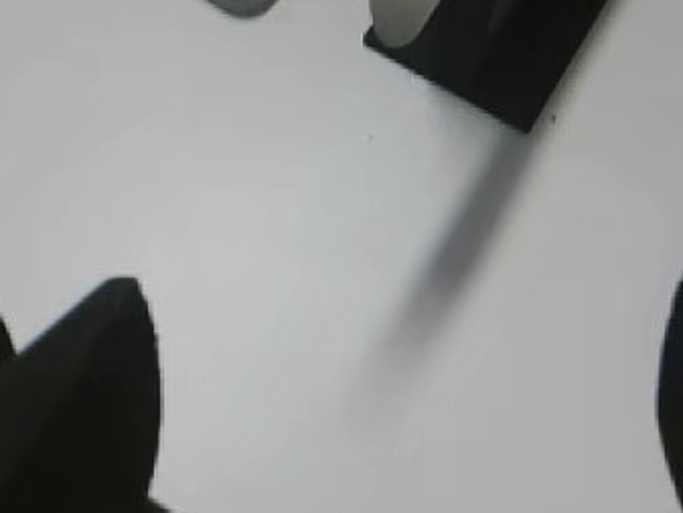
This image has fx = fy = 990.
The camera is separated from the point at (266, 175) by 37.3 cm.
Seen from the camera, the point at (481, 226) lies at a depth of 37.1 cm.
The point at (649, 45) lies at a distance from the point at (485, 254) of about 12.6 cm.
